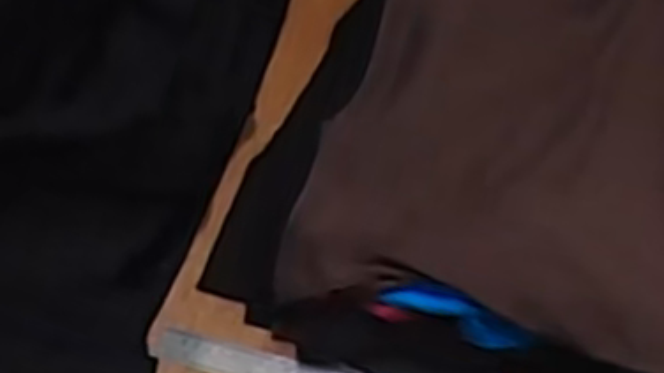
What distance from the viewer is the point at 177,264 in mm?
859

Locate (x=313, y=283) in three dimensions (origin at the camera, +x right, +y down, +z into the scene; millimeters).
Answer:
(-13, 68, 781)

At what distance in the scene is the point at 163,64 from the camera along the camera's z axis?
0.848m

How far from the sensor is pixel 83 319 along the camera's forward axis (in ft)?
2.608

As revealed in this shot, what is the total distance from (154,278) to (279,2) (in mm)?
312

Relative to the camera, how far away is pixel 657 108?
2.980ft

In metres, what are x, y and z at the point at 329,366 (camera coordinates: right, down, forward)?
(-0.001, 0.132, 0.812)

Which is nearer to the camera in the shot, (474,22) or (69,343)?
(69,343)

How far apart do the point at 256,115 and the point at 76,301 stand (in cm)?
24.9

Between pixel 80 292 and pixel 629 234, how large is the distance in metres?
0.399

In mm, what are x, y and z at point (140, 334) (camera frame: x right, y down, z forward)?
(-142, 110, 832)

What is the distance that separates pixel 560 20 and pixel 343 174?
259mm

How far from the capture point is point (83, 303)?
0.793 metres

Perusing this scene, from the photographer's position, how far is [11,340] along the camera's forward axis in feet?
2.442

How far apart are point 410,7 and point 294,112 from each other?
5.38 inches

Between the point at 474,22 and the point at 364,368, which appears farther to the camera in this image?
the point at 474,22

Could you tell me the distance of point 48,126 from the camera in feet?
2.413

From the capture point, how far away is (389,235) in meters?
0.782

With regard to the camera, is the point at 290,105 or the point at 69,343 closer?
the point at 69,343

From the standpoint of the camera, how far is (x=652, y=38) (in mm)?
964

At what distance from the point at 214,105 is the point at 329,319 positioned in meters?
0.210
